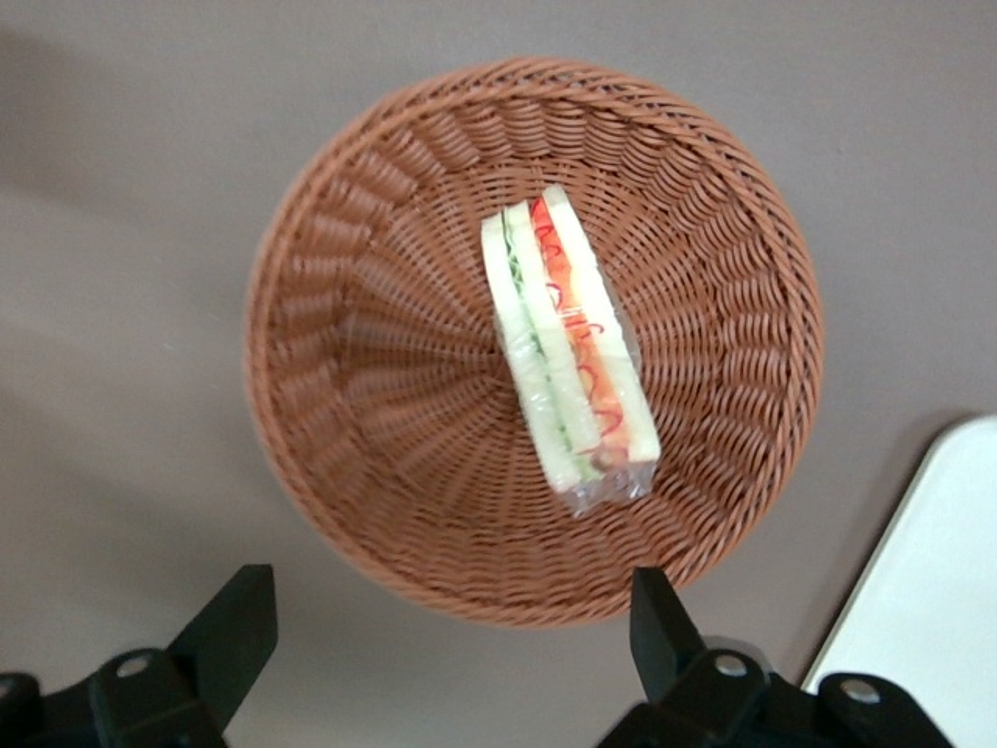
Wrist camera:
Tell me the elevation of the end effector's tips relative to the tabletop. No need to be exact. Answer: roughly 208 mm
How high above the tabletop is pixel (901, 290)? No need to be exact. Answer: roughly 0 mm
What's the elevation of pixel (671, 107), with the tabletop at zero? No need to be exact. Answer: roughly 57 mm
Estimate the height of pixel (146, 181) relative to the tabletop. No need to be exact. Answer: roughly 0 mm
